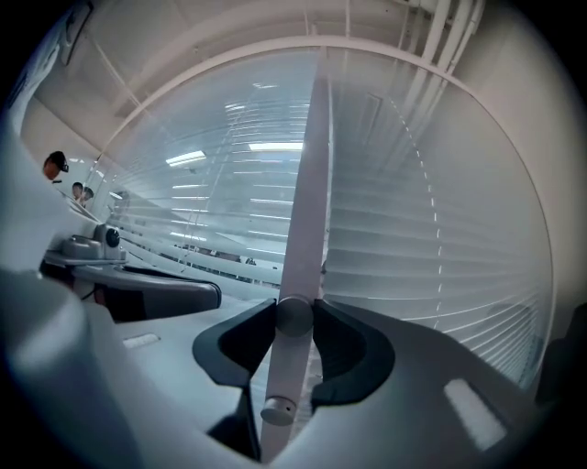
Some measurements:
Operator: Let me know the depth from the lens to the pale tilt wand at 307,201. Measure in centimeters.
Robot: 12 centimeters
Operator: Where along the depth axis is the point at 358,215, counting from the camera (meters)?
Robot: 0.15 meters
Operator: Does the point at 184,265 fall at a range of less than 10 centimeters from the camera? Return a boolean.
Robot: false
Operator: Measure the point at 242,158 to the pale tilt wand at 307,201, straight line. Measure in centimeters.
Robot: 16 centimeters
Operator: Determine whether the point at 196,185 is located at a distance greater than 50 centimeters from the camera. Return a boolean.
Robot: false
